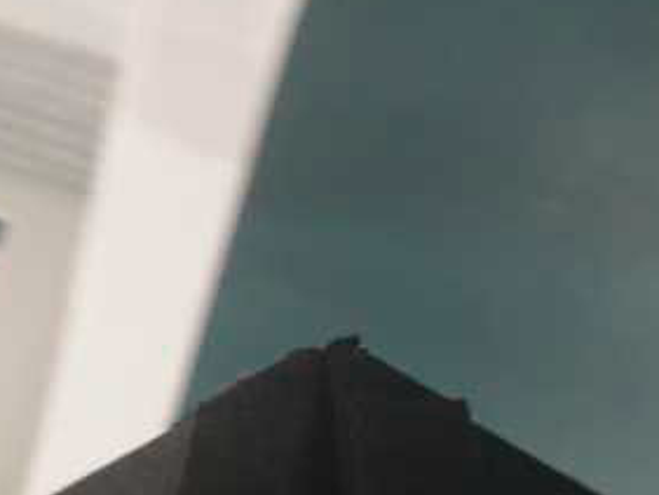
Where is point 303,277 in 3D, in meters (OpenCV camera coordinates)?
(-0.006, 0.007, 0.334)

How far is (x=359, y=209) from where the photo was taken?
0.326 m

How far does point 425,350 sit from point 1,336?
101mm

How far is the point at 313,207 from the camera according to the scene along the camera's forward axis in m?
0.326

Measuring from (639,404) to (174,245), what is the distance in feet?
0.578

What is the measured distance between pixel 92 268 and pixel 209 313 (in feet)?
0.463

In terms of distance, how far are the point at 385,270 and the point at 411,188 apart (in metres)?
0.020

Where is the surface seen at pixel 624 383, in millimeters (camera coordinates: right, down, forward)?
(66, 30, 342)

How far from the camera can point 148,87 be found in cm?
18.5

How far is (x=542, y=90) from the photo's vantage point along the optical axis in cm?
31.1

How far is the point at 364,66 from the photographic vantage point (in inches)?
12.22

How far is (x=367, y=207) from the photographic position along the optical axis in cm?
32.5

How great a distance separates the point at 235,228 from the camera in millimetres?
329

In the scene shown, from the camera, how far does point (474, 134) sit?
0.316m

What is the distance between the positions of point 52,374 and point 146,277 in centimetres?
8.8

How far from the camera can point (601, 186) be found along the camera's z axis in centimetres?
31.9

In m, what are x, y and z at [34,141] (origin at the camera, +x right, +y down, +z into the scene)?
(-0.062, -0.022, 0.320)
